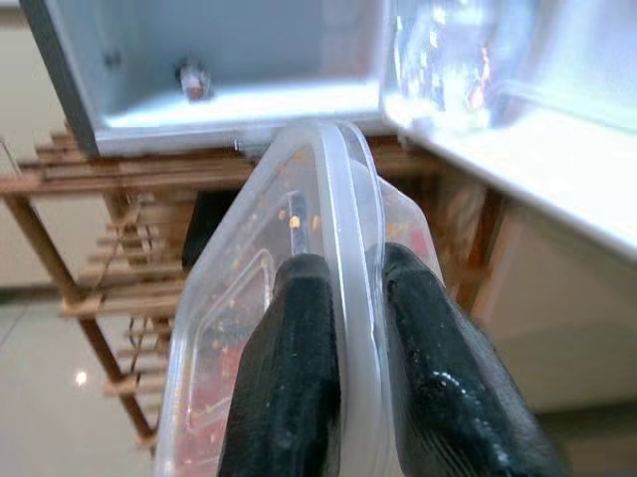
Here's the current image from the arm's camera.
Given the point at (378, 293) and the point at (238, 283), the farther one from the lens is the point at (238, 283).
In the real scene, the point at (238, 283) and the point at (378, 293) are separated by 14.4 centimetres, point to point.
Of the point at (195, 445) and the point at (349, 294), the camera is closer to the point at (349, 294).
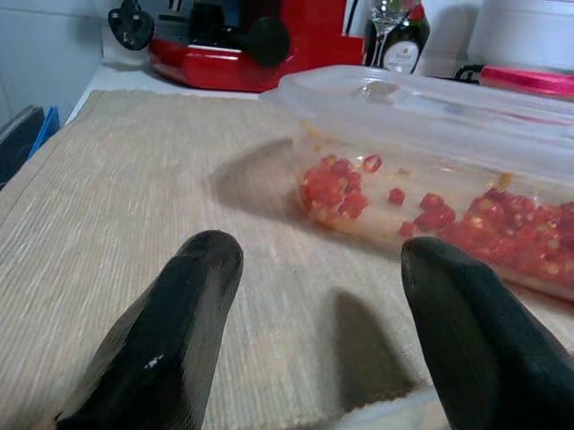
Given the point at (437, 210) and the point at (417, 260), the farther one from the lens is the point at (437, 210).
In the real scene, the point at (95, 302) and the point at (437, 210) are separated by 12.7 centimetres, point to point.
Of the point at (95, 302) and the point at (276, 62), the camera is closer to the point at (95, 302).
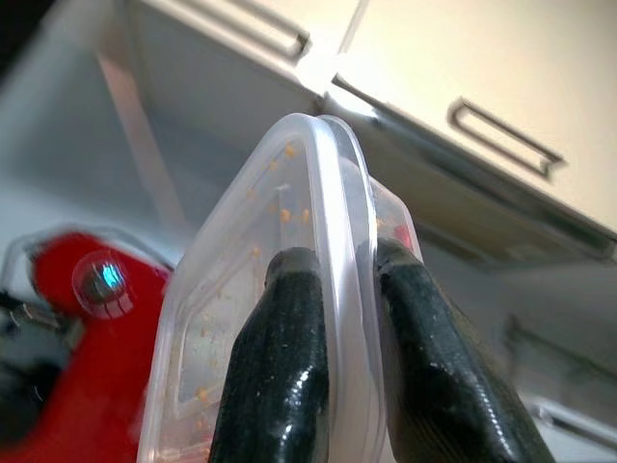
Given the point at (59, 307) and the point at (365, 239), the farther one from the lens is the point at (59, 307).
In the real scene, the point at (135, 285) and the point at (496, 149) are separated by 56.5 centimetres, point to point.
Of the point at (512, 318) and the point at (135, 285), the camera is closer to the point at (135, 285).
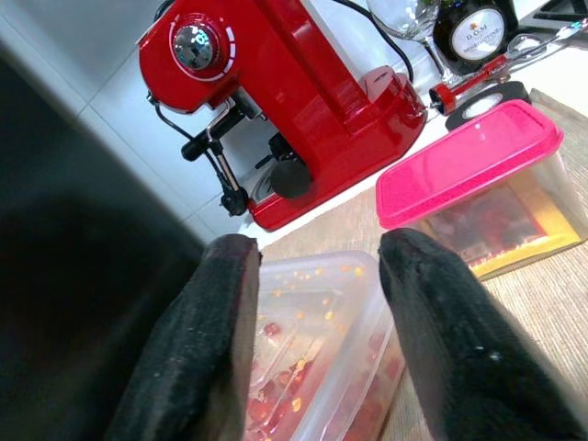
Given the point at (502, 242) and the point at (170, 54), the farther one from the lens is the point at (170, 54).
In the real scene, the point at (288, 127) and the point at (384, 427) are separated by 33.7 centimetres, point to point.
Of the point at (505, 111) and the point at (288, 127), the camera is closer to the point at (505, 111).
